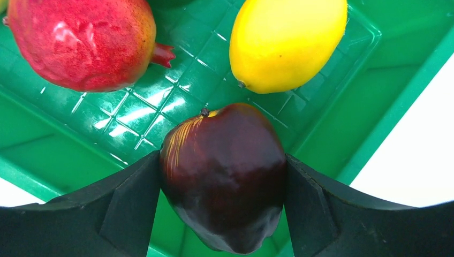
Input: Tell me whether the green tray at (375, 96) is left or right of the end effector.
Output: right
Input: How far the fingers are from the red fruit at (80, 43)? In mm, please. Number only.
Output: 98
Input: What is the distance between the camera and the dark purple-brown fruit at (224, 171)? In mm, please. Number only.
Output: 106
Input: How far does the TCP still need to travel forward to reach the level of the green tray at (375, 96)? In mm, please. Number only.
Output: 37
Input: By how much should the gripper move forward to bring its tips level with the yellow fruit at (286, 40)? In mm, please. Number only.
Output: 37
